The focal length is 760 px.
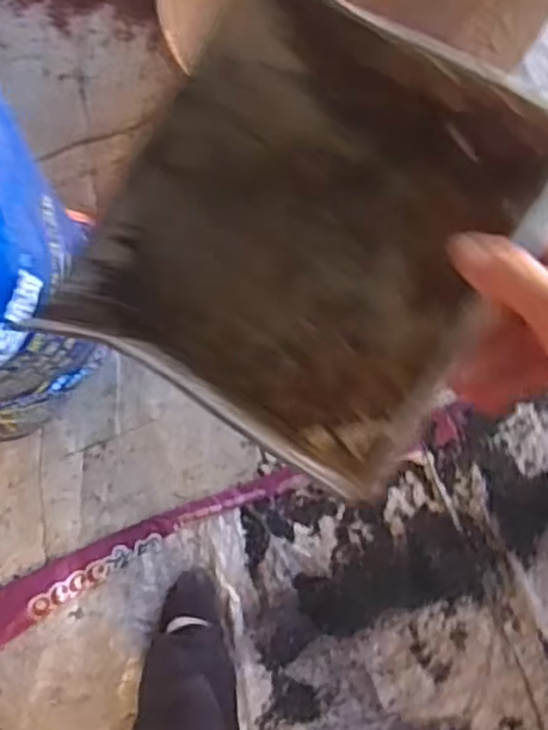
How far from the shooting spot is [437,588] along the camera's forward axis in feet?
4.036

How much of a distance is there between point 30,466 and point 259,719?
21.37 inches

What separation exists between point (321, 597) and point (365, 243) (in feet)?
3.033

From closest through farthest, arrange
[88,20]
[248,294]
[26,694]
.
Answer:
[248,294] < [26,694] < [88,20]

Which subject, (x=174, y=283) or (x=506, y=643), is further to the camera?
(x=506, y=643)

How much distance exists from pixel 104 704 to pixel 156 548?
24.8 centimetres

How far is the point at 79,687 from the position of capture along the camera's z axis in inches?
46.63

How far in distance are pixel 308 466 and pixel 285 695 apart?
93.8cm

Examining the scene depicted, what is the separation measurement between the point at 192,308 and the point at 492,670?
0.997m

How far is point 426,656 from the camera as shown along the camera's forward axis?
121.2 centimetres

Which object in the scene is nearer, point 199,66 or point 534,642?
point 199,66

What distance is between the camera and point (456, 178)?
0.415 meters

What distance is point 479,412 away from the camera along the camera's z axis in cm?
125.8

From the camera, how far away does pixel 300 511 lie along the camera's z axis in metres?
1.251

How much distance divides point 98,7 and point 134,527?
0.914 m

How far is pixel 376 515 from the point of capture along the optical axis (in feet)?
4.103

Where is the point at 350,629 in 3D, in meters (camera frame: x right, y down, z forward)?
(0.120, 0.421, 1.222)

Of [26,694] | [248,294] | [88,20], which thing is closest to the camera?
[248,294]

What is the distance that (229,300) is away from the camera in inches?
17.61

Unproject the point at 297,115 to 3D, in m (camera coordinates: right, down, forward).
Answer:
(0.014, -0.146, 0.442)

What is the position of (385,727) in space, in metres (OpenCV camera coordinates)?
(0.170, 0.560, 1.190)

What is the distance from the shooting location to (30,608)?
1.193 m

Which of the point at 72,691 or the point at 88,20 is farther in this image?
the point at 88,20
